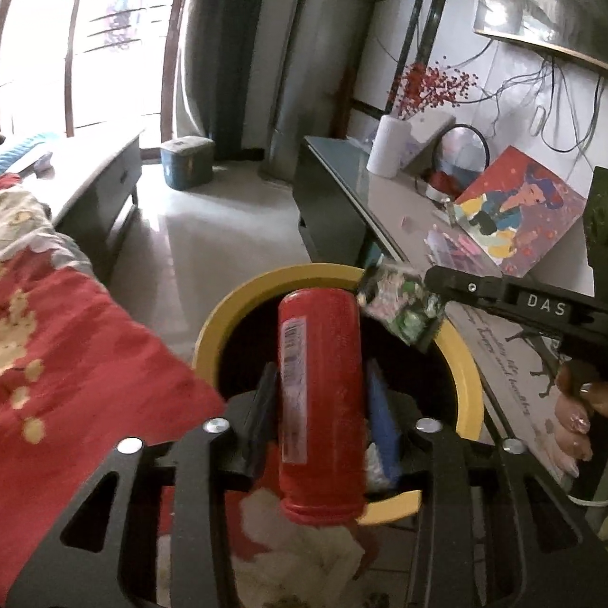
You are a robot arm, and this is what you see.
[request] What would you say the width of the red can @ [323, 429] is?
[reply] 1.2 in
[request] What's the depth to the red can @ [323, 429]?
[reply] 3.7 in
